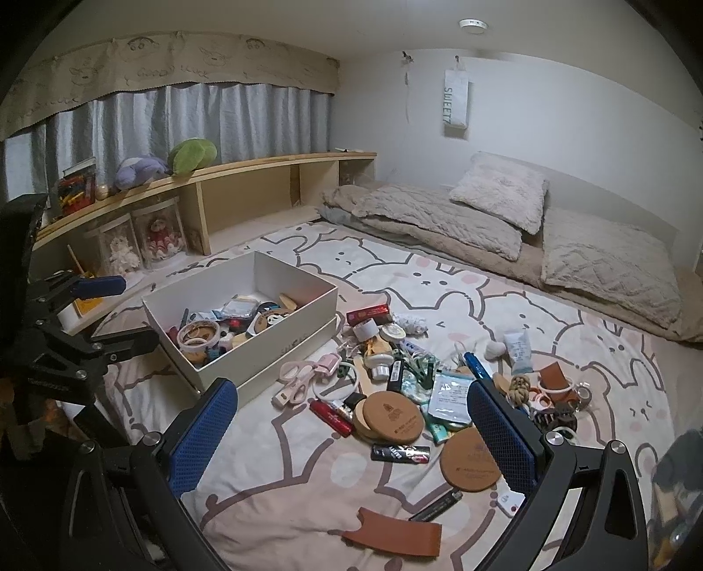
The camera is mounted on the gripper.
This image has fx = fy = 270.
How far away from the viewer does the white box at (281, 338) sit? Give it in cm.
42.9
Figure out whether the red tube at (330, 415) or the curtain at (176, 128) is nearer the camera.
red tube
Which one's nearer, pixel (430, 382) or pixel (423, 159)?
pixel (430, 382)
